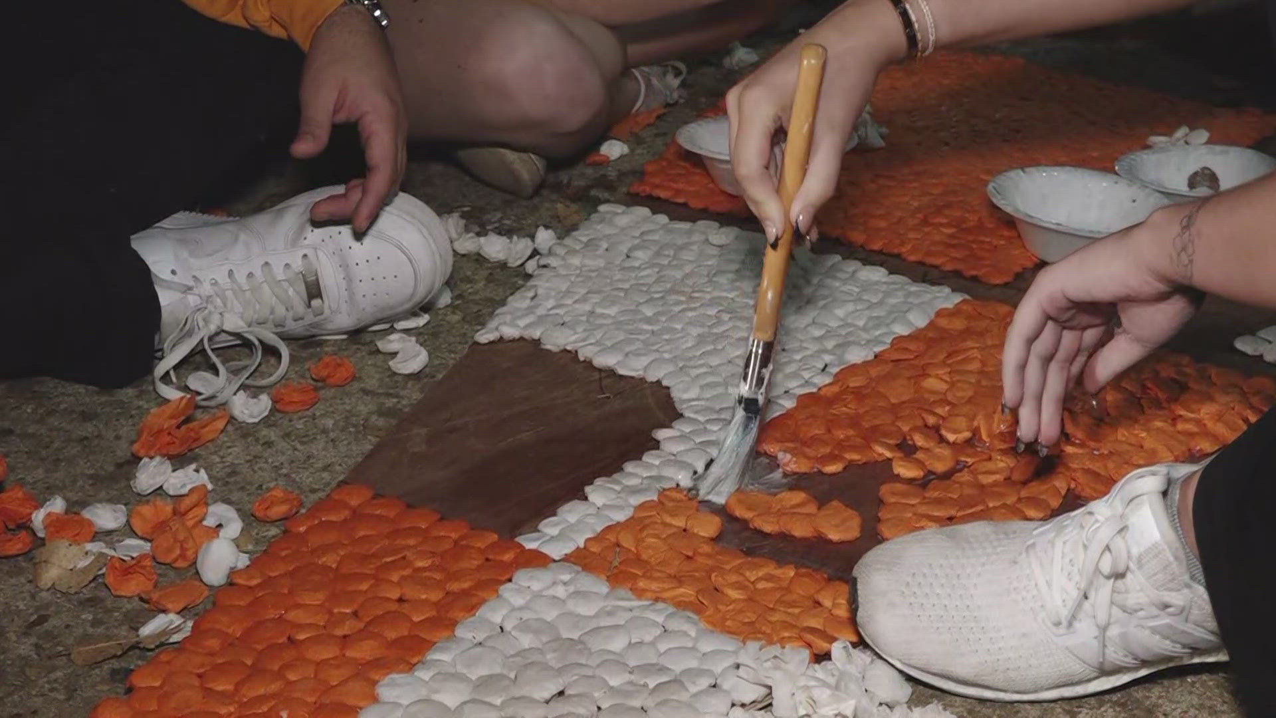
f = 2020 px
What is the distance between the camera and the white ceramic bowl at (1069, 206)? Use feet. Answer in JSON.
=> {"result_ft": 4.8}
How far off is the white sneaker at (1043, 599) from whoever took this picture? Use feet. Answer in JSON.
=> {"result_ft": 3.4}
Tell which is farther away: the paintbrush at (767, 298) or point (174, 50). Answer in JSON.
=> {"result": "point (174, 50)"}
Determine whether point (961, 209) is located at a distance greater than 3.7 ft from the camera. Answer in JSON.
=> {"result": true}
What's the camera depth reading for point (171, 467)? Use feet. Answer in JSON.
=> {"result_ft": 4.1}
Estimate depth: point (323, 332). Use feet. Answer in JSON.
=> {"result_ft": 4.6}
